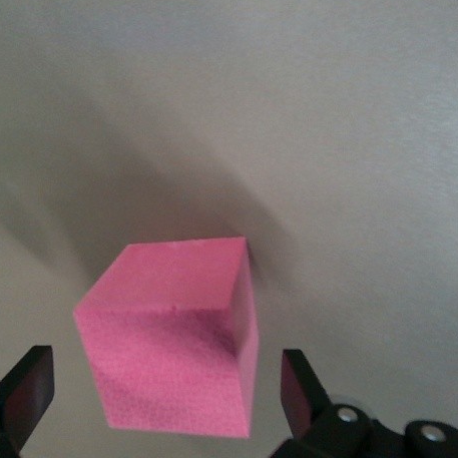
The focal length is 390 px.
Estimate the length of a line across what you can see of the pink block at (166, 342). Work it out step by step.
Real span ≈ 8.1 cm
Edge pixels: (161, 242), (172, 431)
Apparent span = sqrt((172 - 161)^2 + (431 - 242)^2) = 189 px
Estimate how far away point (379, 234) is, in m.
0.17
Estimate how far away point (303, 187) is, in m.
0.17
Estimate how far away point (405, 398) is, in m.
0.19
